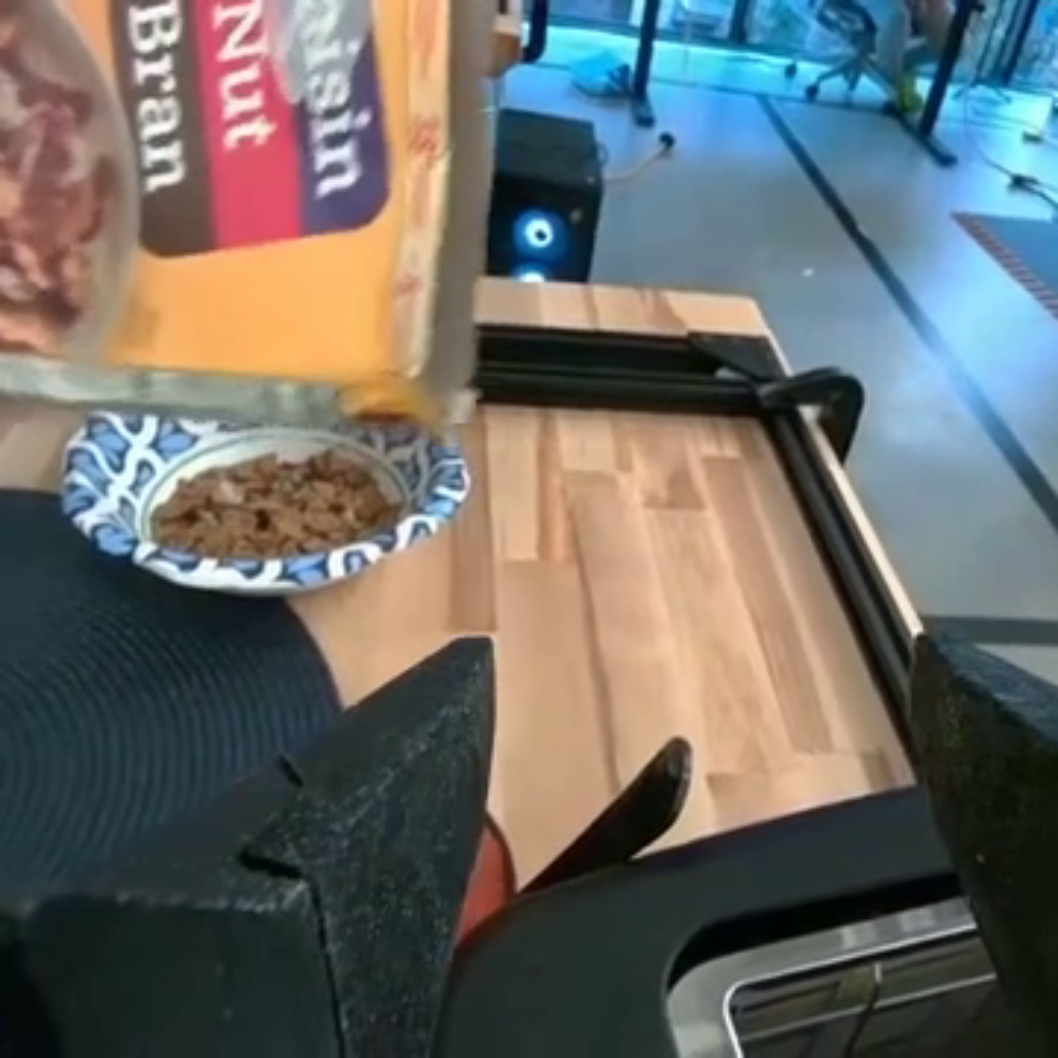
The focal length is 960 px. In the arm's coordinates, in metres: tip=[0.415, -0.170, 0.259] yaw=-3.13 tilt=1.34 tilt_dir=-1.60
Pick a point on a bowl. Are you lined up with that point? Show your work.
Bowl: at (265, 501)
Going straight down, the gripper lands: below the picture
Error right in the picture: about -0.165 m
Error up in the picture: about 0.336 m
Picture right, in the arm's axes = (cos(yaw), sin(yaw)) = (cos(-3.13), sin(-3.13)) = (-1.000, -0.012)
Picture up, in the arm's axes = (-sin(yaw), cos(yaw)) = (0.012, -1.000)
Move = error right * picture right + error up * picture up = -0.165 * (-1.000, -0.012) + 0.336 * (0.012, -1.000) = (0.169, -0.334) m
Target = tip + move = (0.415, -0.170) + (0.169, -0.334) = (0.584, -0.504) m
Distance to move = sqrt(0.169^2 + (-0.334)^2) = 0.374 m
Lined up (within 0.02 m)? 0.374 >= 0.02, so no
